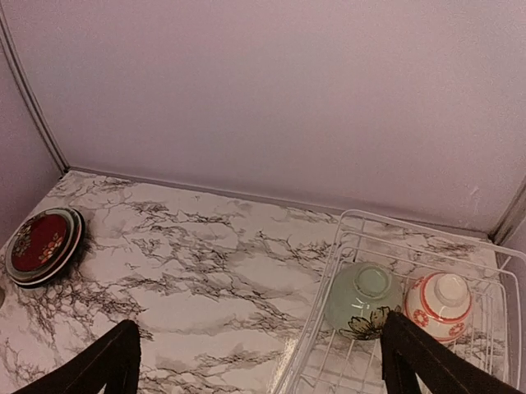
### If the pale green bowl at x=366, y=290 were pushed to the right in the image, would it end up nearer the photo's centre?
no

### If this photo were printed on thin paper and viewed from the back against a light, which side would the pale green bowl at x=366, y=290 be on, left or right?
left

